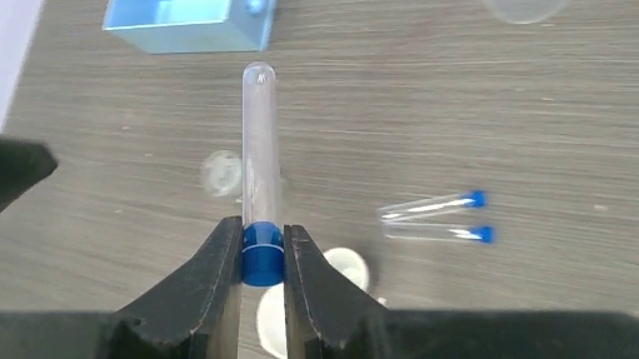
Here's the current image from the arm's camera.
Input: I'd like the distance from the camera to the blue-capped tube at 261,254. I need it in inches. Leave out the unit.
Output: 5.3
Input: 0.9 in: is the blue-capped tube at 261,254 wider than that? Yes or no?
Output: No
